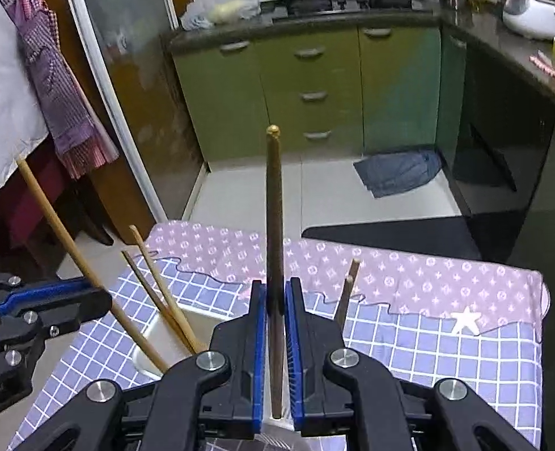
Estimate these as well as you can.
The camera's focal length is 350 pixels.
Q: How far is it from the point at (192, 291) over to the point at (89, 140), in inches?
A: 39.0 inches
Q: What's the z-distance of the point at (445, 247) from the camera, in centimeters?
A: 134.6 centimeters
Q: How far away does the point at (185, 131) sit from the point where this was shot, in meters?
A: 1.709 meters
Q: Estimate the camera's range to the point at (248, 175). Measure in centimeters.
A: 192.7 centimeters
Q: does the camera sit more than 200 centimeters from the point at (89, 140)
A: no
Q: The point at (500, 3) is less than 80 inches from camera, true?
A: yes
